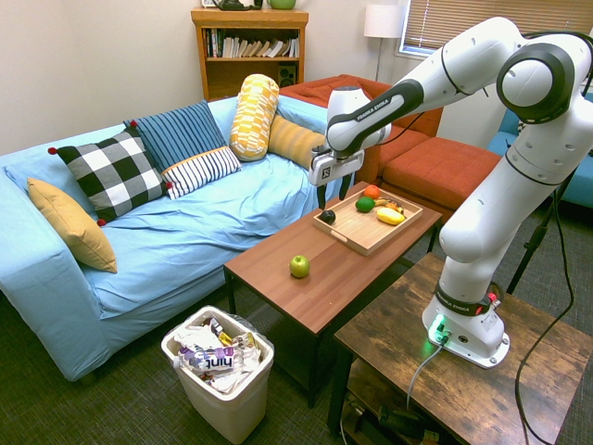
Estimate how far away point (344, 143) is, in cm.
86.5
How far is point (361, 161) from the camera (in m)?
1.122
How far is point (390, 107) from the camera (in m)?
0.775
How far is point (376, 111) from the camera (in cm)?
79.6
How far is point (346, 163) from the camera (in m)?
1.077
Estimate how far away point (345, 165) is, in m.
1.077
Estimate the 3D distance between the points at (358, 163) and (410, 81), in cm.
39.2
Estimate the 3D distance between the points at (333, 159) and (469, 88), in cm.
39.6
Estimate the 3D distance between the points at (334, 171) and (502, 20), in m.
0.525
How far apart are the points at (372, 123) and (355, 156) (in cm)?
28.3
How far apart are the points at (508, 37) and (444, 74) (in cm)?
11.5
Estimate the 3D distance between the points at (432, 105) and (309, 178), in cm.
38.8
